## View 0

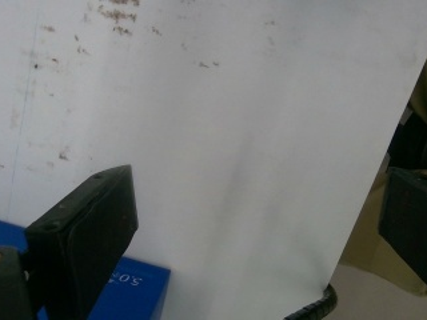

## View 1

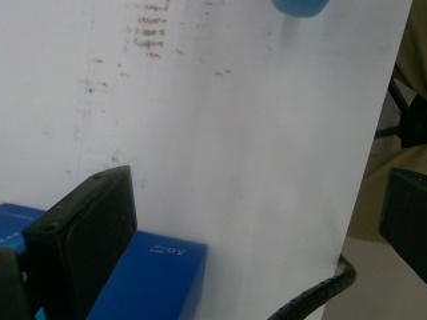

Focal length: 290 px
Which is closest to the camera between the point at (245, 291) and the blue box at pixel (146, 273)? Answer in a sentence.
Of the point at (245, 291) and the blue box at pixel (146, 273), the camera is closer to the blue box at pixel (146, 273).

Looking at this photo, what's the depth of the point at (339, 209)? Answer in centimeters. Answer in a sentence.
The estimated depth of the point at (339, 209) from the camera is 29.1 cm.

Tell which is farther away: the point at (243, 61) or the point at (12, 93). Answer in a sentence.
Between the point at (243, 61) and the point at (12, 93), the object deeper in the scene is the point at (12, 93).

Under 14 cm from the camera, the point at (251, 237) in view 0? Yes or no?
no

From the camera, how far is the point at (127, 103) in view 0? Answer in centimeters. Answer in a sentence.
Seen from the camera, the point at (127, 103) in view 0 lies at a depth of 24.1 cm.

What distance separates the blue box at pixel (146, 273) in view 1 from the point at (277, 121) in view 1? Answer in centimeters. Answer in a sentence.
Going straight from the blue box at pixel (146, 273) in view 1 to the point at (277, 121) in view 1 covers 18.6 cm.

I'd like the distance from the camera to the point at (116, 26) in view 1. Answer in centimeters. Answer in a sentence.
In camera coordinates, the point at (116, 26) in view 1 has a depth of 29.7 cm.

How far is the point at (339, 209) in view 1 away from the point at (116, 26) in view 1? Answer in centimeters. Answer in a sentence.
The 3D distance between the point at (339, 209) in view 1 and the point at (116, 26) in view 1 comes to 29.4 cm.

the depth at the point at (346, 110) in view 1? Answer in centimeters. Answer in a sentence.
From where the picture was taken, the point at (346, 110) in view 1 is about 27.5 cm away.

